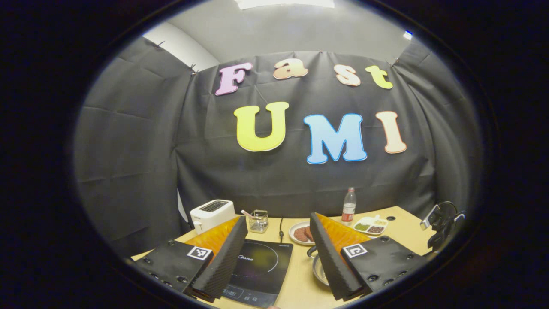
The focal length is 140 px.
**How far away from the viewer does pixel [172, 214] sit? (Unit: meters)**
Somewhere near 0.689 meters.

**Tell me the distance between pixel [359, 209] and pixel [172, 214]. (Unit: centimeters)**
Best guess: 125.7 centimeters.

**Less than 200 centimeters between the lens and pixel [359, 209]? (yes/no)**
Yes.

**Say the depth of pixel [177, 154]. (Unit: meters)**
I'd estimate 0.882 meters.

